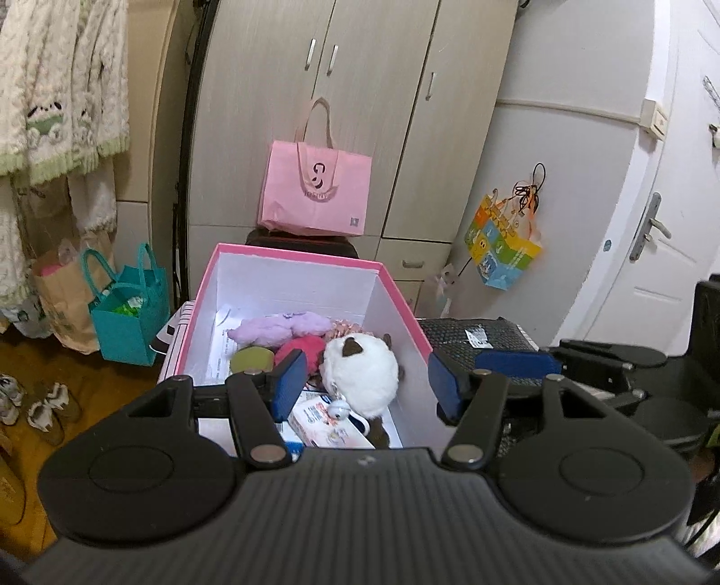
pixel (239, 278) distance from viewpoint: 15.0 in.
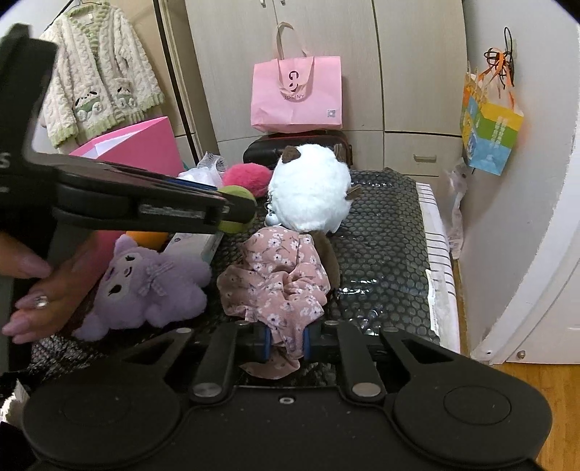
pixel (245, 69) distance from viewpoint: 33.6 in.
